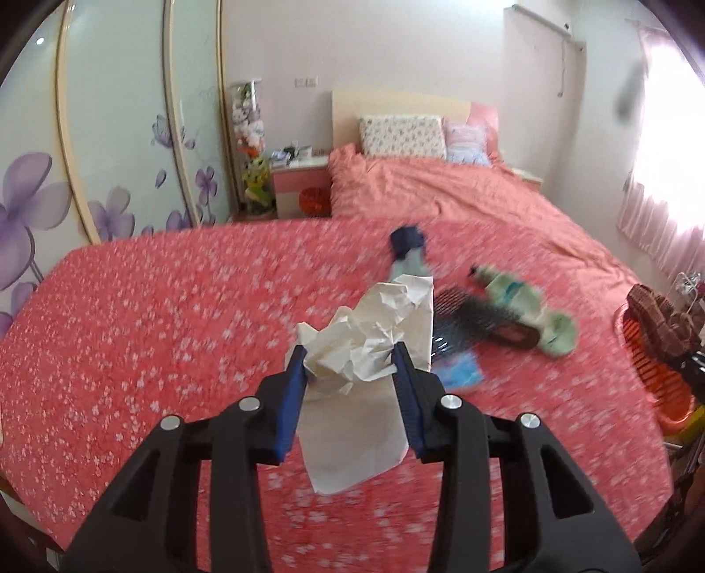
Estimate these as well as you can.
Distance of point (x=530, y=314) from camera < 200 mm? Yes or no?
no
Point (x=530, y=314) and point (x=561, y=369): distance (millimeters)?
I'd say 82 mm.
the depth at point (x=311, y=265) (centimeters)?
It's roughly 37 cm from the lens.
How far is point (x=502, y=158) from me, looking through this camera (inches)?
Maybe 86 in.
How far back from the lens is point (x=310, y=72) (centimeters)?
The camera is 161 cm from point (x=310, y=72).
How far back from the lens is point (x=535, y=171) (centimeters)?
227 cm from the camera.
